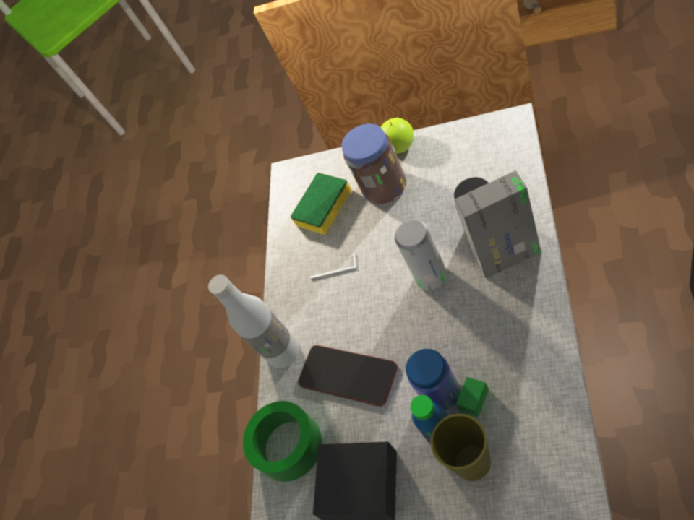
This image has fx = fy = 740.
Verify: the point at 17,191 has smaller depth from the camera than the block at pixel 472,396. No.
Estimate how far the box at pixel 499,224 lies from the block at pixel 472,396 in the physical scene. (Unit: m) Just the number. 0.249
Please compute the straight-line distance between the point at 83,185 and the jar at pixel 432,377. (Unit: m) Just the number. 2.241
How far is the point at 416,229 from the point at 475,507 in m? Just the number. 0.397
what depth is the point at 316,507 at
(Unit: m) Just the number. 1.023
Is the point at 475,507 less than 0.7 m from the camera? No.
